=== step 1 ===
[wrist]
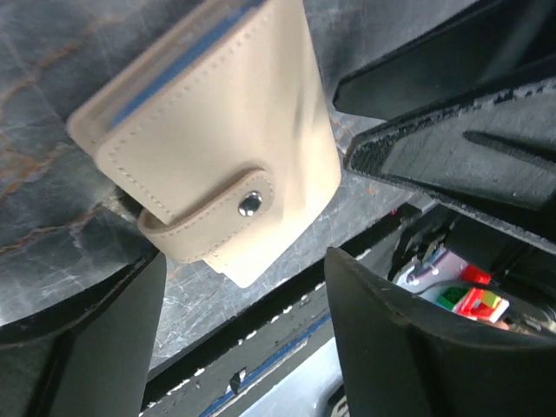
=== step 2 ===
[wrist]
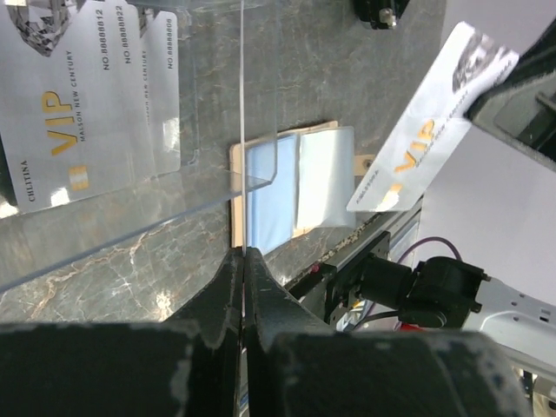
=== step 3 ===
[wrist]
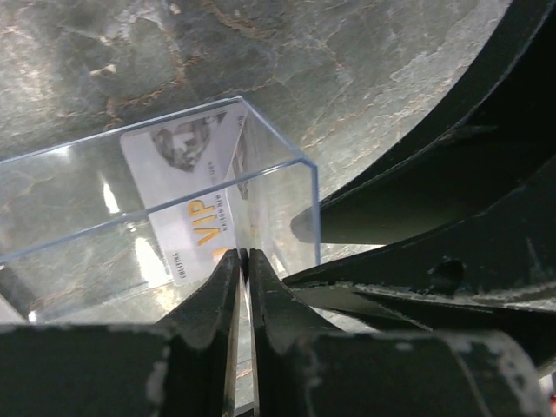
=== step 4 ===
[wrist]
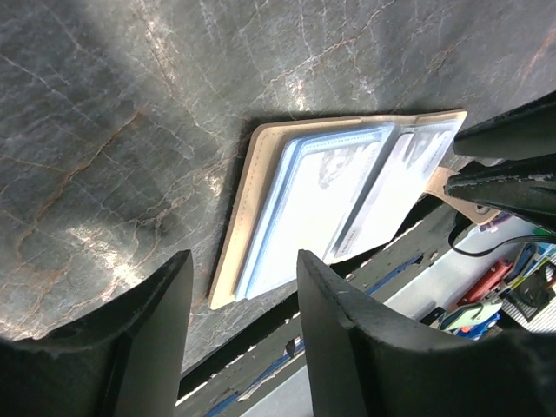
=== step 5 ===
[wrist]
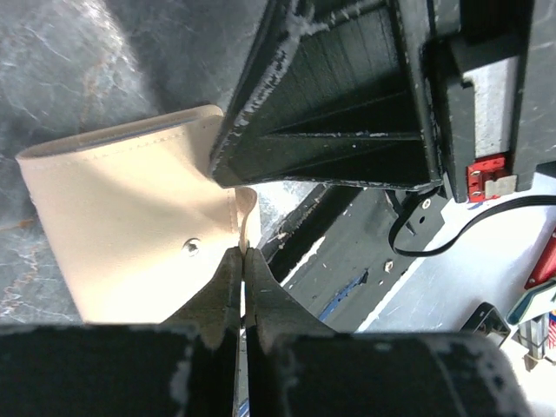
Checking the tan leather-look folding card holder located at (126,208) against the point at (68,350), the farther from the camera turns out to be the tan leather-look folding card holder located at (126,208).
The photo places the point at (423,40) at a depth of seventy-three millimetres.
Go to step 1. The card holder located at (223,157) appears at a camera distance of one hundred seventeen millimetres.
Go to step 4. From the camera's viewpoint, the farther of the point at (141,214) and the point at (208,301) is the point at (208,301).
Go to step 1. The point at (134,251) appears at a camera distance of one hundred thirty-eight millimetres.
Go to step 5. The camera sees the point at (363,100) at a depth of one hundred eight millimetres.
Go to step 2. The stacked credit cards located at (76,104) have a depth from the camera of one hundred sixty millimetres.
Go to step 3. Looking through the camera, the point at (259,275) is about one hundred eleven millimetres away.
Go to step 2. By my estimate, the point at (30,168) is one hundred fifty-two millimetres from the camera.
